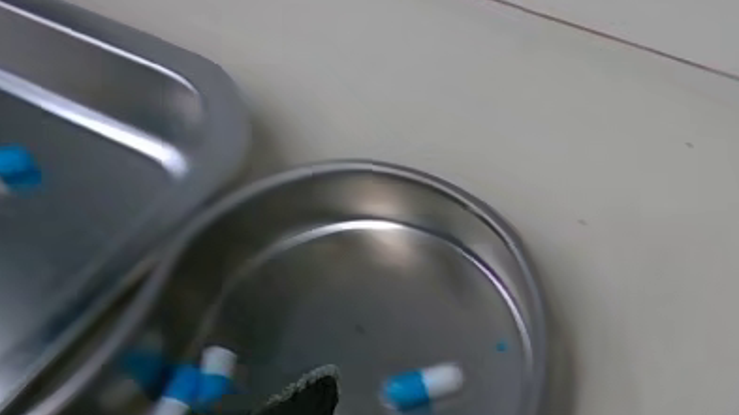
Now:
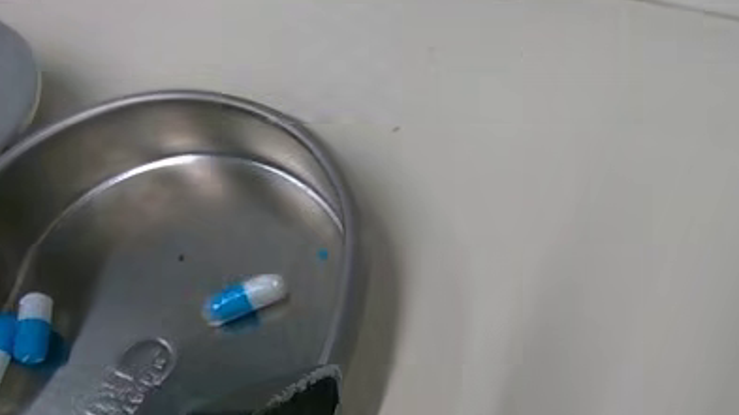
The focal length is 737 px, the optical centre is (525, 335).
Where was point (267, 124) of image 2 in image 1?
[462, 208]
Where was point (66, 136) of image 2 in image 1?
[267, 195]
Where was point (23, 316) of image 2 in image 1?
[207, 370]
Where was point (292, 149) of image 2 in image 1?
[483, 234]
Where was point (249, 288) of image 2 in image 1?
[427, 375]
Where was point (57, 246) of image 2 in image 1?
[241, 298]
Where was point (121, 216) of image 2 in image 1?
[302, 275]
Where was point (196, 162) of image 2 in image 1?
[382, 229]
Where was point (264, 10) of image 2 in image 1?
[457, 76]
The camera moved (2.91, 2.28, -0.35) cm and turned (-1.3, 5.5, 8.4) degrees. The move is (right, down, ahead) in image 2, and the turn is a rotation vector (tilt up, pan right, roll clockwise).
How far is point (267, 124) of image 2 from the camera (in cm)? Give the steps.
Match in image 1: (462, 208)
Lens distortion: small
Corrected for the turn = (462, 208) rotated by (1.3, -5.5, -8.4) degrees = (370, 205)
Disparity in x = 370 − 267 = 103 px
Pixels from centre = 370 − 525 = -155 px
Depth = (focal length × move right − pixels from centre × move ahead) / disparity = (737 × 2.91 − (-155) × (-0.35)) / 103 = (2144.67 − 54.25) / 103 = 2090.42 / 103 = 20.3 cm
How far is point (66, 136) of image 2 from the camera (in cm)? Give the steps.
Match in image 1: (267, 195)
Lens distortion: small
Corrected for the turn = (267, 195) rotated by (1.3, -5.5, -8.4) degrees = (163, 218)
Disparity in x = 163 − 66 = 97 px
Pixels from centre = 163 − 525 = -362 px
Depth = (focal length × move right − pixels from centre × move ahead) / disparity = (737 × 2.91 − (-362) × (-0.35)) / 97 = (2144.67 − 126.7) / 97 = 2017.97 / 97 = 20.8 cm
